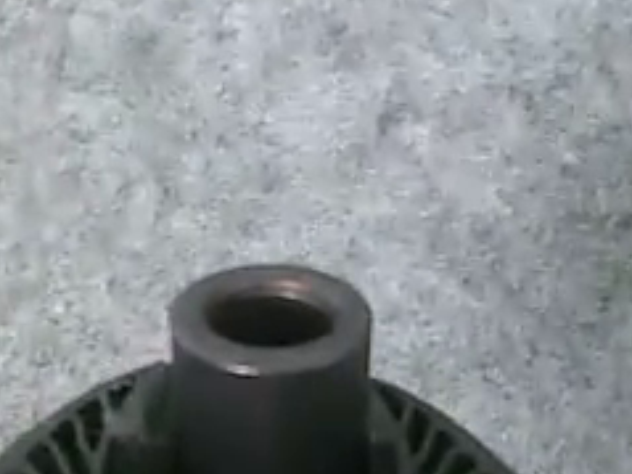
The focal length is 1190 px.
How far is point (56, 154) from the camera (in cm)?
27.7
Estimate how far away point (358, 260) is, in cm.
24.5
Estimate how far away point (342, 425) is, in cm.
11.3
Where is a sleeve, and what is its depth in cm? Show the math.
Pixel: (265, 462)
Endpoints: (175, 463), (368, 463)
Span in the image = 368 - 175 = 193 px
True span ~ 1.9 cm
Depth = focal length * true span / span in the image = 1190 * 1.9 / 193 = 11.7 cm
